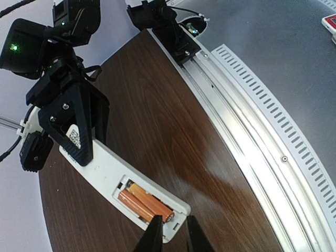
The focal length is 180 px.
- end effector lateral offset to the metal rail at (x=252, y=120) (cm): right by 14.0
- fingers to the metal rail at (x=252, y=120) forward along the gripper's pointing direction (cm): 21.6
